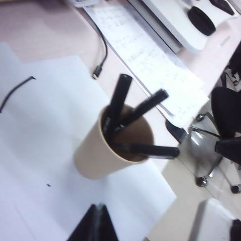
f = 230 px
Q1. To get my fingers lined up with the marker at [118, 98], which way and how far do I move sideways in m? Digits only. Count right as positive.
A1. +0.005

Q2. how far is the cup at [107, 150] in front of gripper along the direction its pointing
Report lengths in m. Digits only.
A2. 0.125

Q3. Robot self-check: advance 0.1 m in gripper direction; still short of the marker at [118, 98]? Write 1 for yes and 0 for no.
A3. 1

